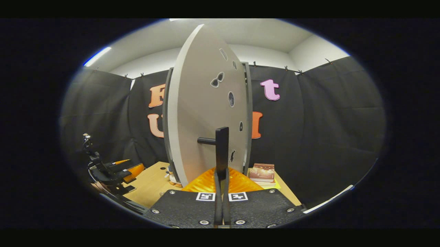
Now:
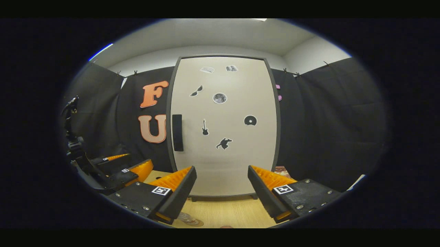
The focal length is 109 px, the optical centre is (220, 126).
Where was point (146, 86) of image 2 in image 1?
[153, 87]
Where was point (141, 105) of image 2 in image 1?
[149, 105]
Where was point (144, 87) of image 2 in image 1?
[151, 89]
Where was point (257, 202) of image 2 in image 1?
hidden
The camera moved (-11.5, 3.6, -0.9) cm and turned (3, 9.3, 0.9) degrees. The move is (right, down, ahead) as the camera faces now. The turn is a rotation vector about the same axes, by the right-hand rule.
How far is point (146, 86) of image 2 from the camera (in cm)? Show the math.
Same point in image 1: (153, 87)
Lens distortion: too large to triangulate
Estimated depth ≈ 75.9 cm
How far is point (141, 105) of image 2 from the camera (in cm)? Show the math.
Same point in image 1: (149, 105)
Lens distortion: too large to triangulate
Estimated depth ≈ 74.4 cm
